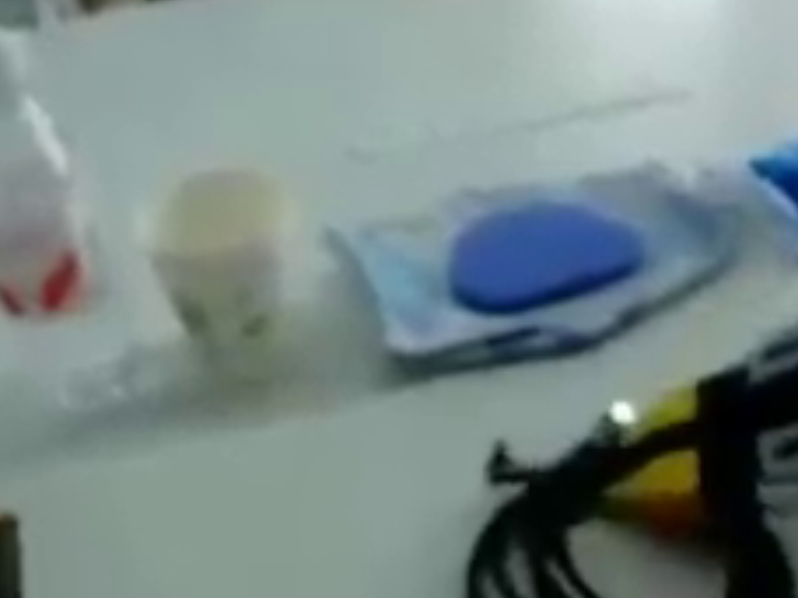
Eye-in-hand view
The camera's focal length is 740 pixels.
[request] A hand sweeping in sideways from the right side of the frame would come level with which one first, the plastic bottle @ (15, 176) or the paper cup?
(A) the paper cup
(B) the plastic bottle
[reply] A
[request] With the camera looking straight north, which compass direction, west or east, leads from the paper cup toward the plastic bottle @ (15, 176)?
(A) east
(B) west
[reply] B
